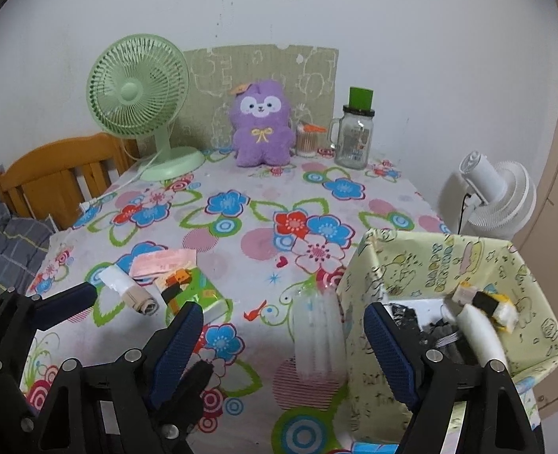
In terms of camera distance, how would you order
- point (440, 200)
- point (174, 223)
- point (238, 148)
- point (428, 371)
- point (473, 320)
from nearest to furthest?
1. point (428, 371)
2. point (473, 320)
3. point (174, 223)
4. point (238, 148)
5. point (440, 200)

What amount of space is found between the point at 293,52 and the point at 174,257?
0.540m

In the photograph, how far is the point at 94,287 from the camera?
13.1cm

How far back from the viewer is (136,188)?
0.462 meters

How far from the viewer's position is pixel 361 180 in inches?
19.21

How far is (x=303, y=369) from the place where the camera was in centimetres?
18.7

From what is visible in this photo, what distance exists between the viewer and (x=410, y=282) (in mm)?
212

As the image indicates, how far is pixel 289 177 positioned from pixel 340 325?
33.4cm

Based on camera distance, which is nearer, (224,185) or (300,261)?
(300,261)

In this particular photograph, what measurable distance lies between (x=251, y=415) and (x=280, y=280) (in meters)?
0.153

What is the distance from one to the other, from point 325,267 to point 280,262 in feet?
0.180

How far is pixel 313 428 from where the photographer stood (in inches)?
5.72

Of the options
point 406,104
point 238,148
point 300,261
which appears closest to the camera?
point 300,261

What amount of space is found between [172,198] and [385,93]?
59.1 centimetres

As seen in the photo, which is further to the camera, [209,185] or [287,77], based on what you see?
[287,77]

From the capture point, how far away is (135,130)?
396 mm

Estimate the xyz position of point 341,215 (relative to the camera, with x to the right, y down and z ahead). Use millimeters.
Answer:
(99, -19, 380)

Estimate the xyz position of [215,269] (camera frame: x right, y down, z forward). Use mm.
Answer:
(-77, 51, 287)

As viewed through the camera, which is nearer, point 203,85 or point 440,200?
point 203,85

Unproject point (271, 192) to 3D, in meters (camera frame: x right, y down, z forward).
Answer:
(-0.013, -0.063, 0.438)

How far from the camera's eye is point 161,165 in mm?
502

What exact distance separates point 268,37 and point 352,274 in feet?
1.902

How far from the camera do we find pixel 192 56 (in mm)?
480
